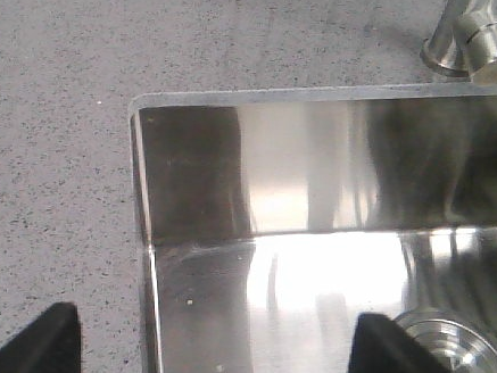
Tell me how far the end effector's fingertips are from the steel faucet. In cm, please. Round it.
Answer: 42 cm
